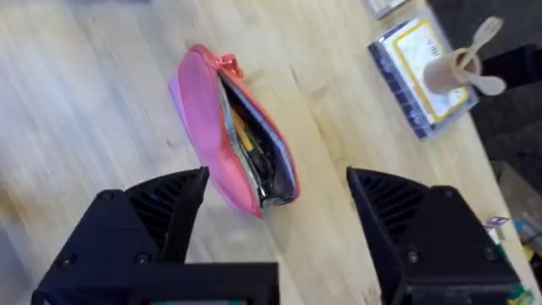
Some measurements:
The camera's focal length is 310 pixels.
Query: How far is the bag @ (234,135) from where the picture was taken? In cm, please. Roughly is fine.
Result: 35 cm
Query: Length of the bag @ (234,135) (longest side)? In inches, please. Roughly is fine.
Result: 9 in
